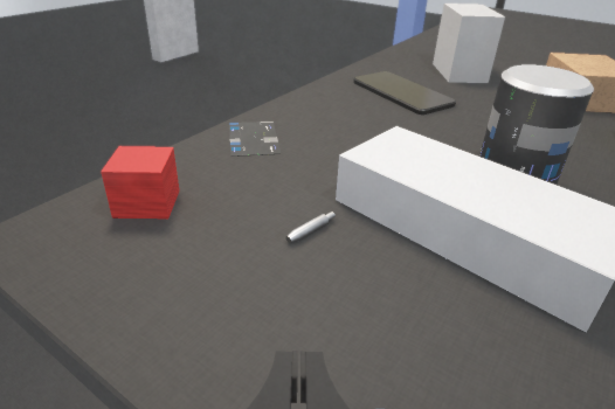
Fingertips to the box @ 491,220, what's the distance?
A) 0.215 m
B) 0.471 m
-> A
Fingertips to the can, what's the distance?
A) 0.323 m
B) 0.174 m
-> A
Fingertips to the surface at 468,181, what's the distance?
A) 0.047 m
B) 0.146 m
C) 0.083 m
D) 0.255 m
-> D
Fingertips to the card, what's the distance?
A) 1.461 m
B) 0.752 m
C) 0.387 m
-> C
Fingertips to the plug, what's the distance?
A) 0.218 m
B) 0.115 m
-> A
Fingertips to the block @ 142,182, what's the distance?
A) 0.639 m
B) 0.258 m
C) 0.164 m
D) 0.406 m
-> B
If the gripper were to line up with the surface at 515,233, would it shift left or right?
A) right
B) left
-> A
